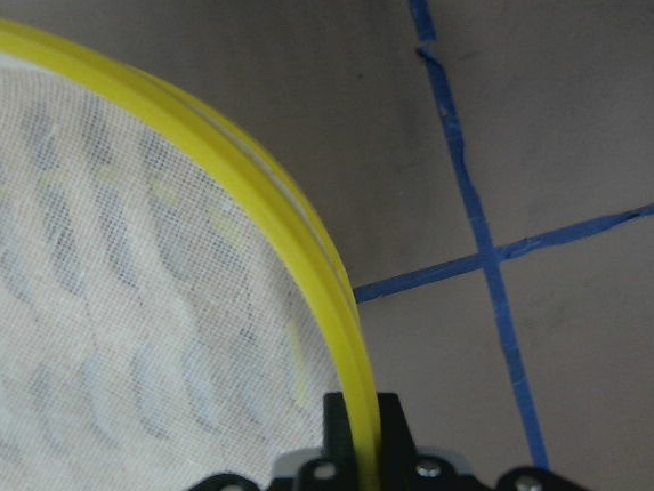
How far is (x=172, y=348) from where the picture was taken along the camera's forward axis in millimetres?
164

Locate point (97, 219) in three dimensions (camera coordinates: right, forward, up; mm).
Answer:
(-67, 154, 8)

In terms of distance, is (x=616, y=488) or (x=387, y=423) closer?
(x=387, y=423)

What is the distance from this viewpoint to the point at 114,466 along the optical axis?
0.563 feet

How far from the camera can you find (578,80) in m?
0.308

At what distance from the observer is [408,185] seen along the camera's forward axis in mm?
320

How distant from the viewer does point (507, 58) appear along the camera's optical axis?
306 millimetres

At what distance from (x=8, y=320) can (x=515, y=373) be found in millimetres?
288

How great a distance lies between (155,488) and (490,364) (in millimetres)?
231

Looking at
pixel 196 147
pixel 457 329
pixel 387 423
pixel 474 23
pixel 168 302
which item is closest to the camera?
pixel 196 147

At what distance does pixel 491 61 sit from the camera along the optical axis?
30.7 cm

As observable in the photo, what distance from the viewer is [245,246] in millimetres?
154

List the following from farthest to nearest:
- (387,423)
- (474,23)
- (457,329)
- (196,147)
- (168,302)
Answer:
(457,329)
(474,23)
(168,302)
(387,423)
(196,147)

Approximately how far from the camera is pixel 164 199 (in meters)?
0.153

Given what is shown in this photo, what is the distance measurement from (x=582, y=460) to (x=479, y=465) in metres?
0.068

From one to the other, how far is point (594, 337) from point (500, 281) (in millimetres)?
71

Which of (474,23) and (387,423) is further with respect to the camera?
(474,23)

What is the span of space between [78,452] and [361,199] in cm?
20.4

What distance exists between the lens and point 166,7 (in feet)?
0.989

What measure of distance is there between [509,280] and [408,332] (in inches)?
2.78

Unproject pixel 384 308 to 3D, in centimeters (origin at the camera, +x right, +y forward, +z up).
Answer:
(3.6, 33.4, -4.0)

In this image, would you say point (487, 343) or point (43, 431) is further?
point (487, 343)

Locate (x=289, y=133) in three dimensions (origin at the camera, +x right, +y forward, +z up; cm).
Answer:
(-2.2, 31.4, 6.7)
